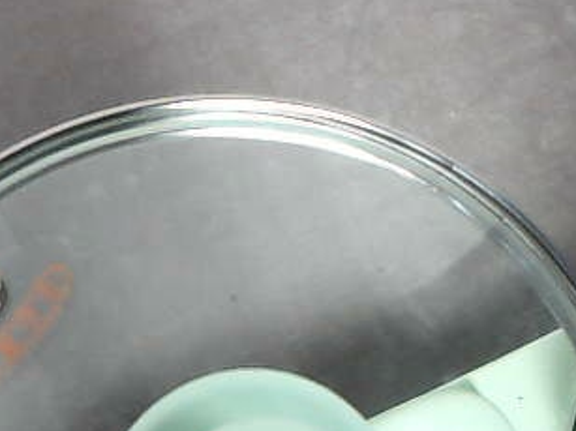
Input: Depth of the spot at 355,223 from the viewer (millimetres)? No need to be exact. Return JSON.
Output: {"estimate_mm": 435}
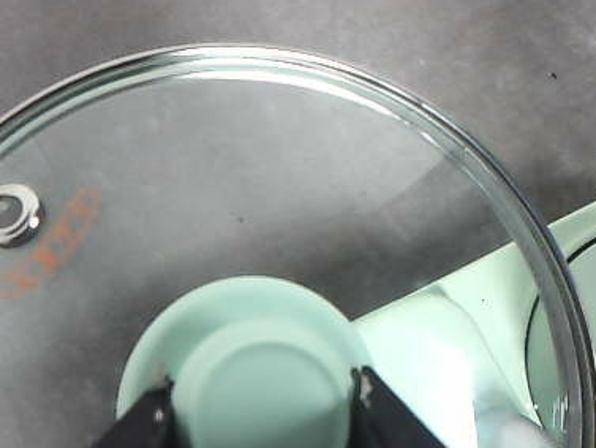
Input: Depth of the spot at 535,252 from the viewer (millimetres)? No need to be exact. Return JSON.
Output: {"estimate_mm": 168}
